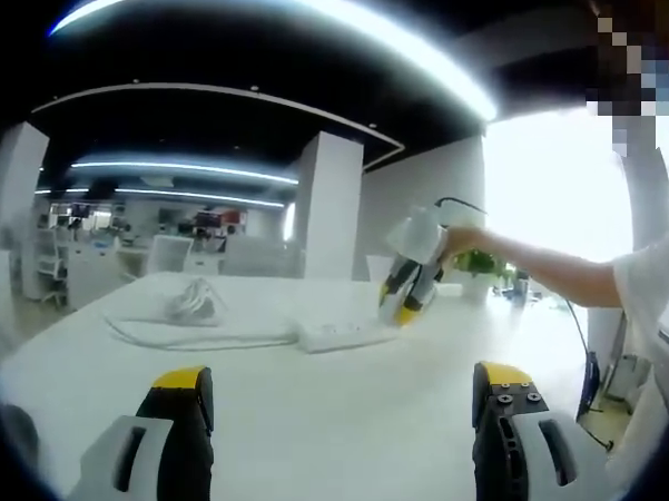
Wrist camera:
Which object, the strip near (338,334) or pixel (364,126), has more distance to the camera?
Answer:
pixel (364,126)
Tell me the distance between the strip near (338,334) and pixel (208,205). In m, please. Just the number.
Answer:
5.3
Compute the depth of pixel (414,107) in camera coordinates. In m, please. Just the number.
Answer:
2.2
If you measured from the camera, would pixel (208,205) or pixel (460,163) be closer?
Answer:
pixel (460,163)
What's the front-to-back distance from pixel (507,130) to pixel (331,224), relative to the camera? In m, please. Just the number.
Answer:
1.4
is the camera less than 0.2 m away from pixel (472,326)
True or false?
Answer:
false
